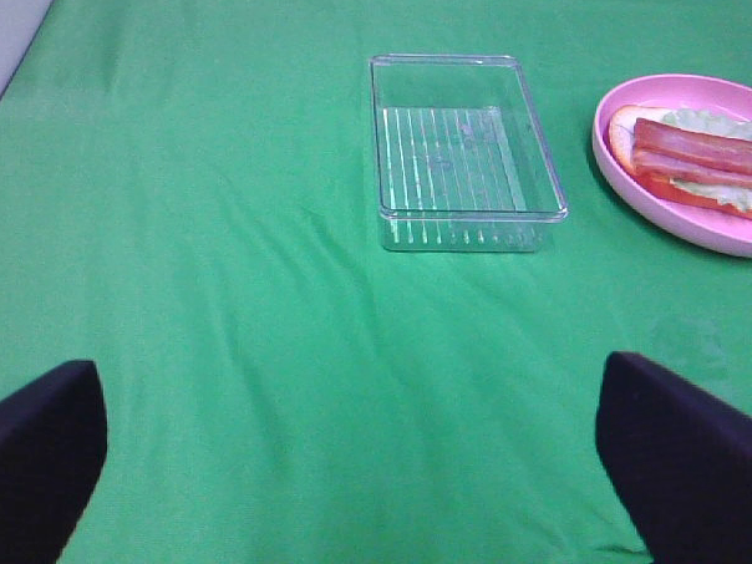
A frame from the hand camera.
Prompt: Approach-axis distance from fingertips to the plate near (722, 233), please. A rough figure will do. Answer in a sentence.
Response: Projected onto the approach axis, the distance from the fingertips to the plate near (722, 233) comes to 0.32 metres.

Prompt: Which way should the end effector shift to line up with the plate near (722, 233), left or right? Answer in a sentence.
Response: Aligning the TCP with the plate near (722, 233) requires a shift to the right.

